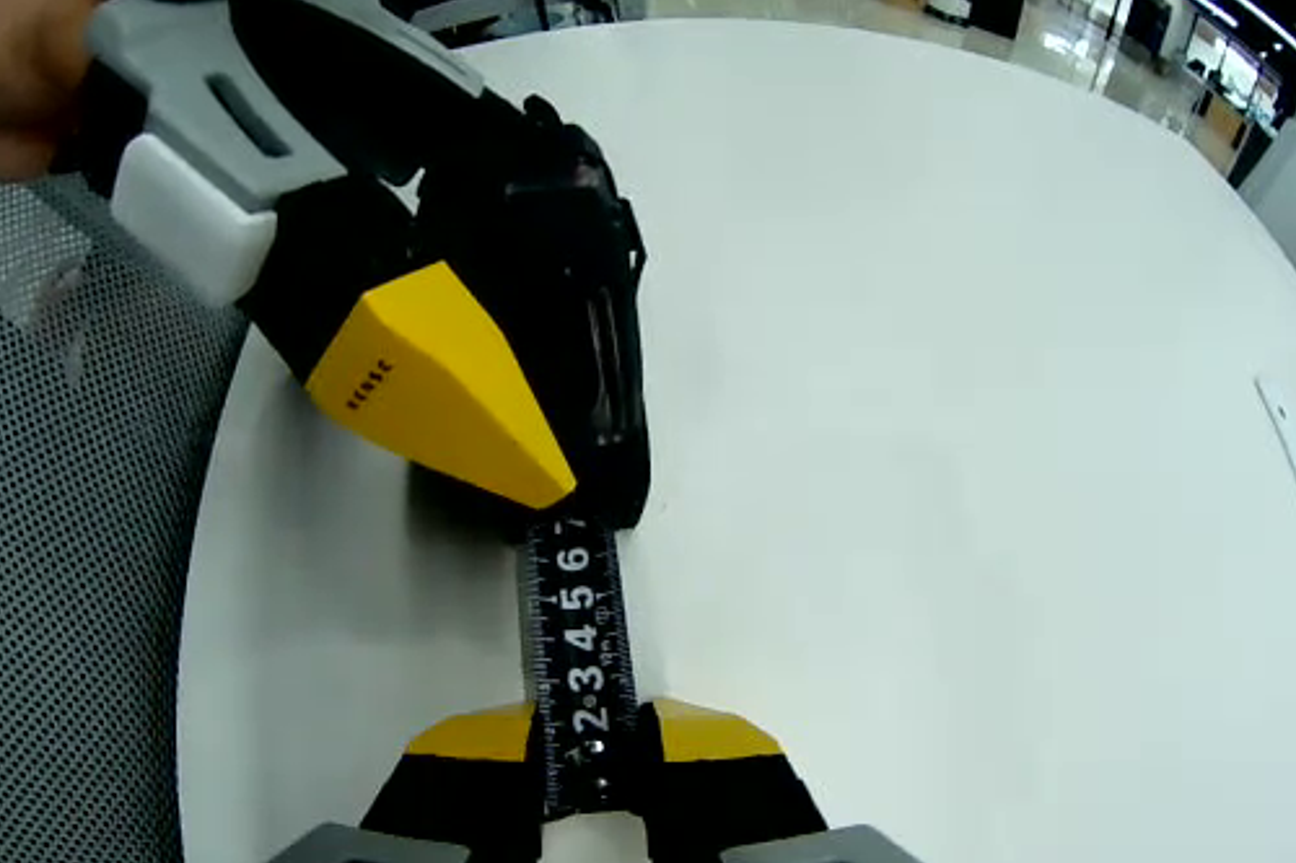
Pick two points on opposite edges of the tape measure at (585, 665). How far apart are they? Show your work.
Real span ≈ 2.4 cm
Endpoints: (526, 673), (632, 659)
Apparent span = √((632 - 526)² + (673 - 659)²) = 107 px
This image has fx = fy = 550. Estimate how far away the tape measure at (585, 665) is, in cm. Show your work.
Depth = focal length × real span / apparent span = 550 × 2.4 / 107 = 12.3 cm
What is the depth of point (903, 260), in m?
0.195
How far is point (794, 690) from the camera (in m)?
0.123
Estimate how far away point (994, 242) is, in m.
0.201
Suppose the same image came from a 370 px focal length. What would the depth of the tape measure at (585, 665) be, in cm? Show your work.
Depth = focal length × real span / apparent span = 370 × 2.4 / 107 = 8.3 cm
